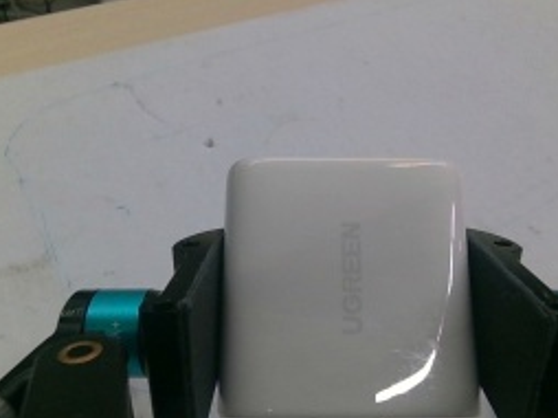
### Find the true width of the white charger block at (348, 331). (in mm) A rough figure will do. Reply in plain English.
In reality, the white charger block at (348, 331) is 48 mm wide.

### For this image, determine the depth of the white charger block at (348, 331). (in mm) A rough figure will do. Reply in plain English.
The range from the camera to the white charger block at (348, 331) is 90 mm.

